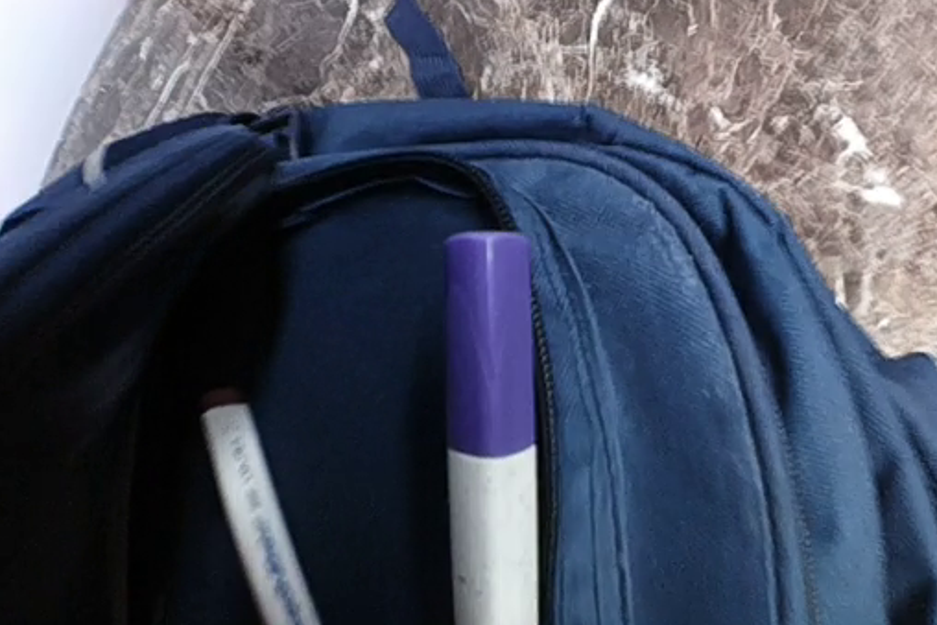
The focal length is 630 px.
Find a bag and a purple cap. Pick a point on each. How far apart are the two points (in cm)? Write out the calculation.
Bag: pixel (773, 577), depth ≈ 9.7 cm
Purple cap: pixel (487, 264), depth ≈ 7.7 cm
Offset across the image ≈ 7.2 cm
Depth offset = 9.7 - 7.7 = 2.0 cm
Straight-line distance = √(offset across the image² + depth offset²) = √(7.2² + 2.0²) = 7.5 cm
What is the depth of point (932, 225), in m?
0.19
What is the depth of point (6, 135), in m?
0.45
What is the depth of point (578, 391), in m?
0.12
